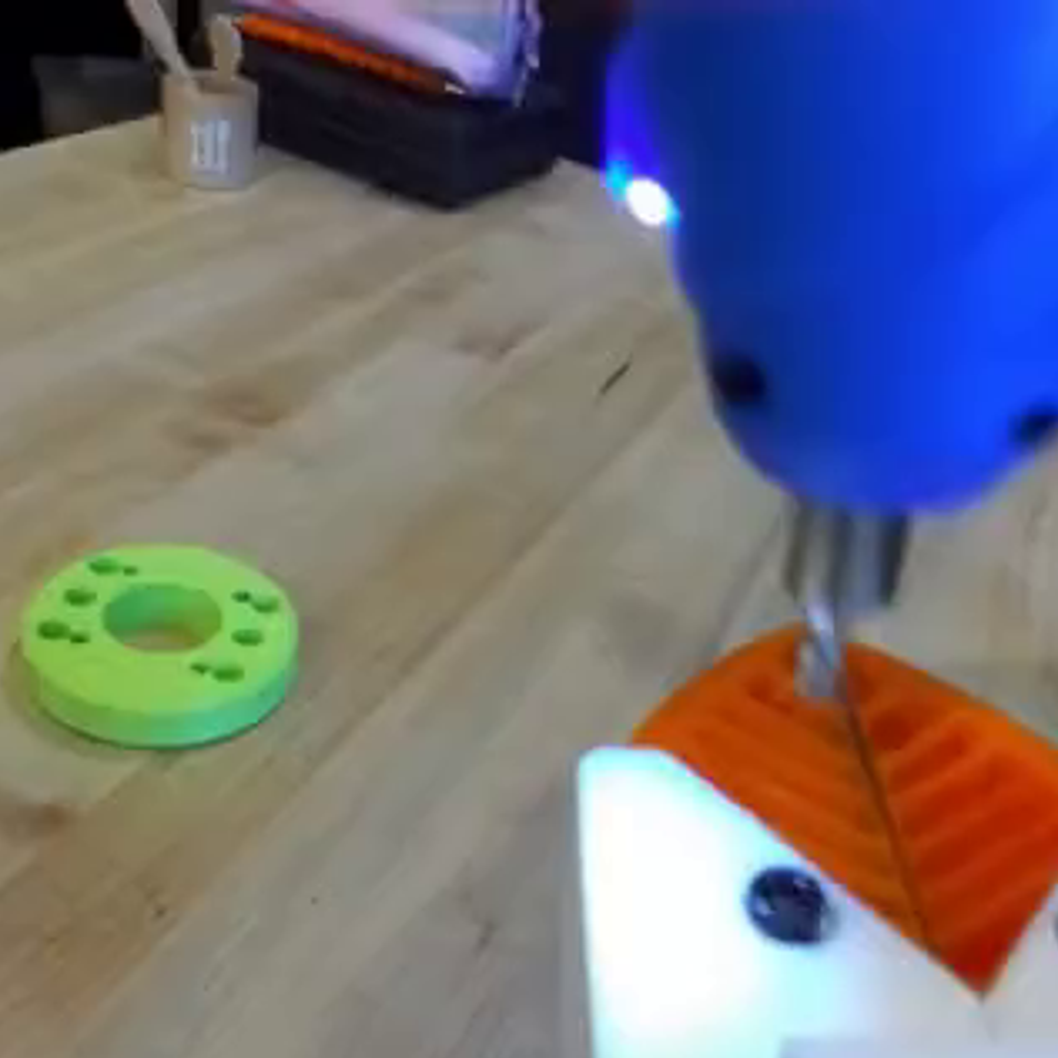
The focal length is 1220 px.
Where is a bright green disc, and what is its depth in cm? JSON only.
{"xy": [159, 631], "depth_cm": 42.9}
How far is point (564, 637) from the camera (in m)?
0.479
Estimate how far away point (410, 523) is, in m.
0.523
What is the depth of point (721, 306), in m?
0.104
